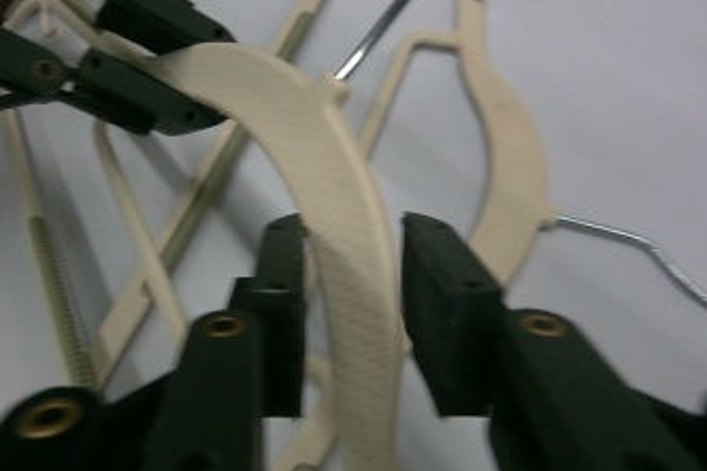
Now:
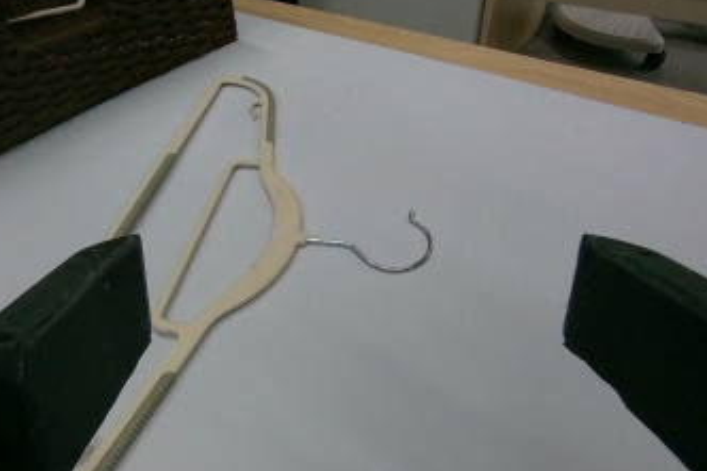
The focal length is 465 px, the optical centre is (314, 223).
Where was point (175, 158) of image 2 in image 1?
[312, 20]
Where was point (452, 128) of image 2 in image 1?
out of view
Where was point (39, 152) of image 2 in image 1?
out of view
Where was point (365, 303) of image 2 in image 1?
[690, 387]
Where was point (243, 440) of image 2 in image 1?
out of view
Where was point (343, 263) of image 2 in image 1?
[636, 281]
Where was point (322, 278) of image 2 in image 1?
[592, 307]
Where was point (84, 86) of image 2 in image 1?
out of view
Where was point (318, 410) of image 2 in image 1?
out of view
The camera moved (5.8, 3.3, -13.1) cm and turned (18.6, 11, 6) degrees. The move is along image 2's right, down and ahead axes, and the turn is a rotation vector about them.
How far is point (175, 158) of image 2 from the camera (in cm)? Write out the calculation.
Same point in image 1: (312, 20)
Lens distortion: small
With the camera's turn undone = (312, 20) rotated by (-18.6, -11, -6) degrees = (212, 186)
Disparity in x = 212 - 175 = 37 px
Pixels from centre = 212 - 314 = -102 px
Depth = (focal length · move right - pixels from centre · move ahead) / disparity = (465 · 5.8 - (-102) · (-13.1)) / 37 = (2697 - 1336.2) / 37 = 1360.8 / 37 = 36.8 cm
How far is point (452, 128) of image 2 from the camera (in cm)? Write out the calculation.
Same point in image 1: out of view, so can't triangulate
Depth by eye ≈ 37.2 cm
